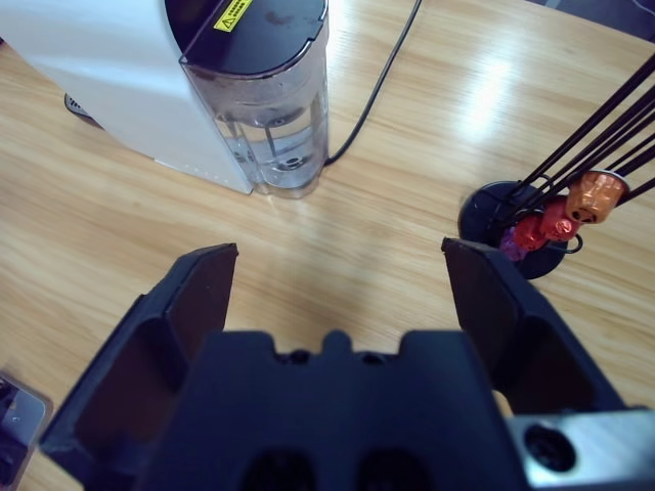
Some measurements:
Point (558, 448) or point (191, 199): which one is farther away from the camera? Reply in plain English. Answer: The more distant is point (191, 199).
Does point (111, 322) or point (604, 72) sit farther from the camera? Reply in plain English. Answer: Point (604, 72) is the more distant one.
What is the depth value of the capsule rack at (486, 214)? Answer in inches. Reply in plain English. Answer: 13 inches from the camera.
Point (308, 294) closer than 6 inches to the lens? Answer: no
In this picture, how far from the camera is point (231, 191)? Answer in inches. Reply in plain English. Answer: Around 14 inches.
